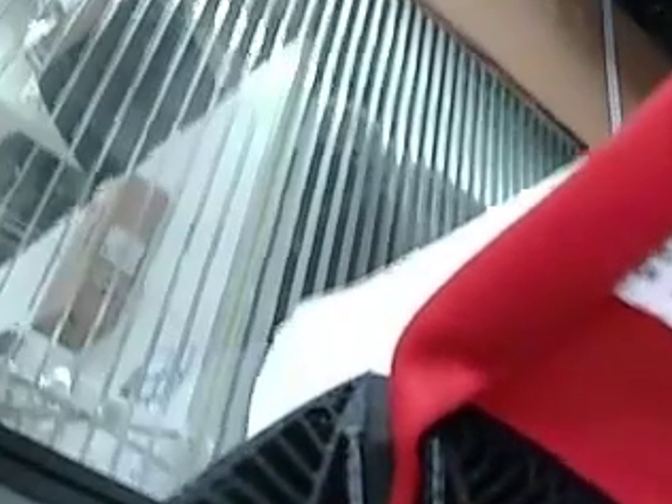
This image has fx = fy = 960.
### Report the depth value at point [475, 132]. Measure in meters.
Looks like 1.441 meters.

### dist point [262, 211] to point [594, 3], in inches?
Looks like 51.1 inches.

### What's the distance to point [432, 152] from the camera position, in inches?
52.2 inches.

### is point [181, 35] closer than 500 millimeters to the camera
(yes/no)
no

